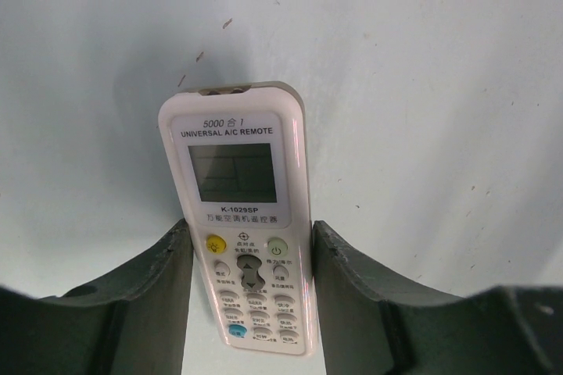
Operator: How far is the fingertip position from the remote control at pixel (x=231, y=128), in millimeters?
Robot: 57 millimeters
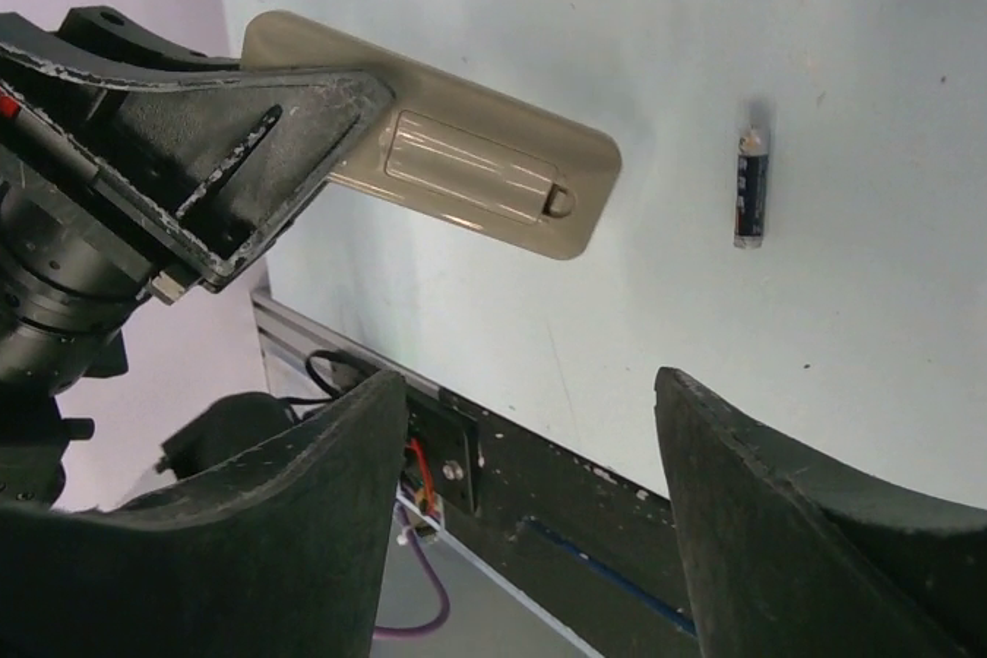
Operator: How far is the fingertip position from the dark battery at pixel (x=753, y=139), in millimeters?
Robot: 132 millimeters
